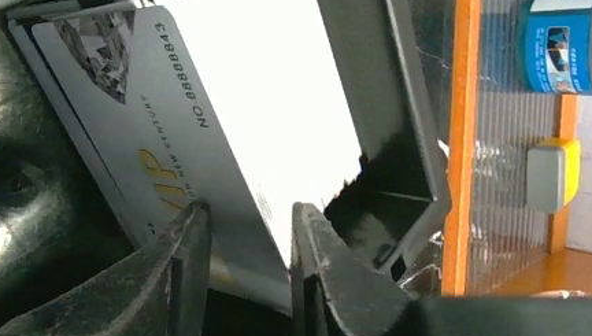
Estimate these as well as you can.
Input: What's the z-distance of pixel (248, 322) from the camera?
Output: 6.1 inches
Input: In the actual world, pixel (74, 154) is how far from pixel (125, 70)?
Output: 2.1 inches
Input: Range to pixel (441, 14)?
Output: 12.9 inches
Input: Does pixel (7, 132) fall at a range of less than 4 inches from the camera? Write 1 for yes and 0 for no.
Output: 0
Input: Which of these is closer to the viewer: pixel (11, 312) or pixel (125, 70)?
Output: Pixel (125, 70)
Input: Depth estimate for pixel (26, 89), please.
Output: 6.3 inches
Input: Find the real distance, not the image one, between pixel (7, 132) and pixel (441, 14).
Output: 9.6 inches
